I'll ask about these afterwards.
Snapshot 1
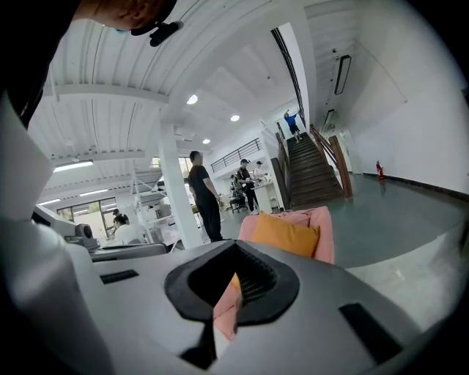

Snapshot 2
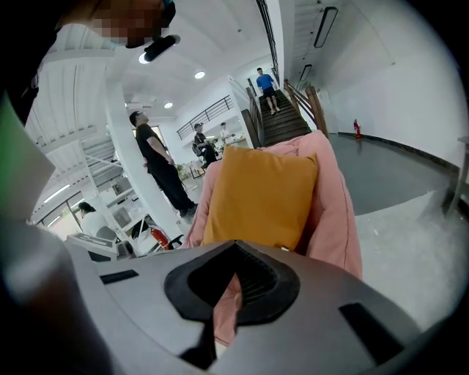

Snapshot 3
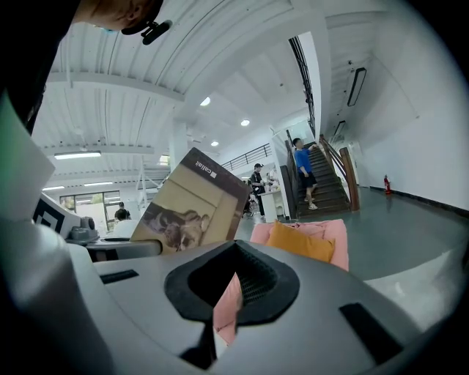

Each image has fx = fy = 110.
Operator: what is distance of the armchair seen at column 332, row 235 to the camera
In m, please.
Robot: approx. 0.48 meters
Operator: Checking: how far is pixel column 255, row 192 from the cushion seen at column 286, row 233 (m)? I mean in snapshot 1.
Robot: approx. 2.15 meters
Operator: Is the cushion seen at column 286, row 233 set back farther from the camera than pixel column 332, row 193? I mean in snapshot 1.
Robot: no
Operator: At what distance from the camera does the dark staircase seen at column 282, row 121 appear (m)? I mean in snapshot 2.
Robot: approx. 2.90 meters
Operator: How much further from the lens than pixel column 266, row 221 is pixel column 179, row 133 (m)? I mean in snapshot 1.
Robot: approx. 5.42 meters
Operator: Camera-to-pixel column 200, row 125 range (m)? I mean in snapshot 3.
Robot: approx. 5.88 meters
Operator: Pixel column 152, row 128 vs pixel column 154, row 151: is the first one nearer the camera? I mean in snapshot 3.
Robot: yes
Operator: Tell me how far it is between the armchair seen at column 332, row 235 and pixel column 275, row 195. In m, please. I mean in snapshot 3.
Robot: approx. 2.33 meters
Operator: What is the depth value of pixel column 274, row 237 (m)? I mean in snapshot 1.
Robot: approx. 0.56 meters
